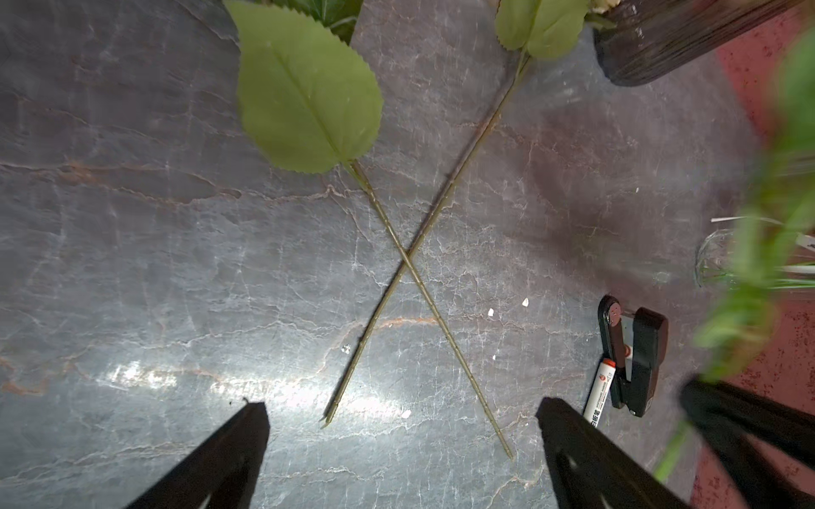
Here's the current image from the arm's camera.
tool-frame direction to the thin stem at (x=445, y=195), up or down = up
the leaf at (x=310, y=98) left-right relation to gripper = left
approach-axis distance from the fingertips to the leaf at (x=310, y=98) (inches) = 3.8
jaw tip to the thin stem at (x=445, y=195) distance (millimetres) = 174
